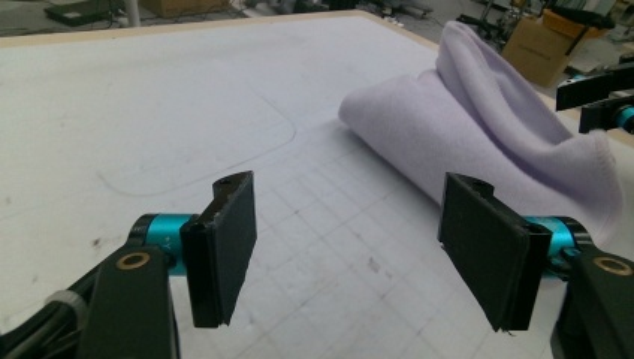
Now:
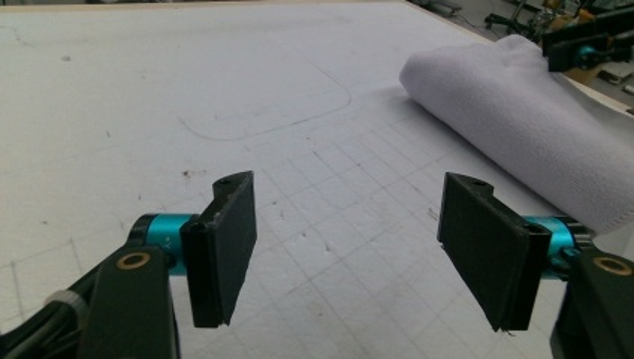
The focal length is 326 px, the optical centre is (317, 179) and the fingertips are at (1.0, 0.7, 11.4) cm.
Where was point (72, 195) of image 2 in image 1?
out of view
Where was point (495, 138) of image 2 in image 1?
[439, 172]
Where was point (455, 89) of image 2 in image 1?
[392, 123]
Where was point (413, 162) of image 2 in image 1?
[357, 203]
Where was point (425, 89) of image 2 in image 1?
[363, 125]
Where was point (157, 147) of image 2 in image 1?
[67, 211]
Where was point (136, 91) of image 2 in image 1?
[52, 143]
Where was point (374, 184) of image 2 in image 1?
[311, 235]
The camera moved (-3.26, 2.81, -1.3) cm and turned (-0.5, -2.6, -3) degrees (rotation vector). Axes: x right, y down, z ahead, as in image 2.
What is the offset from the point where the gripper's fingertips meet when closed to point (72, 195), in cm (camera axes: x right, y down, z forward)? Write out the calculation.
Match in image 1: out of view, so can't triangulate
Depth by eye ≈ 15.7 cm
Right of the camera = (x - centre x) × depth / focal length = (72 - 317) × 15.7 / 326 = -11.8 cm
Down from the camera = (y - centre y) × depth / focal length = (195 - 179) × 15.7 / 326 = 0.8 cm
From the fingertips = (right, down, depth) - fingertips = (-11.8, 0.8, 15.7) - (1.0, 0.7, 11.4) = (-12.8, 0.1, 4.3) cm
Would closing now pinch that exact spot? no
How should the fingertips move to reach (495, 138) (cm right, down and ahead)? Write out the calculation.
Match in image 1: (439, 172)
Lens distortion: small
Corrected for the turn = (439, 172) rotated by (0.5, 2.6, 3) degrees = (456, 176)
Parallax in x = 456 - 495 = -39 px
Pixels from centre = 456 - 317 = 139 px
Depth = (focal length × move right - pixels from centre × move ahead) / parallax = (326 × (-3.26) - 139 × (-1.3)) / (-39) = (-1062.76 - (-180.7)) / (-39) = -882.06 / (-39) = 22.6 cm
Right of the camera = (x - centre x) × depth / focal length = (495 - 317) × 22.6 / 326 = 12.3 cm
Down from the camera = (y - centre y) × depth / focal length = (138 - 179) × 22.6 / 326 = -2.8 cm
From the fingertips = (right, down, depth) - fingertips = (12.3, -2.8, 22.6) - (1.0, 0.7, 11.4) = (11.3, -3.5, 11.2) cm
Would closing now pinch that exact spot? no
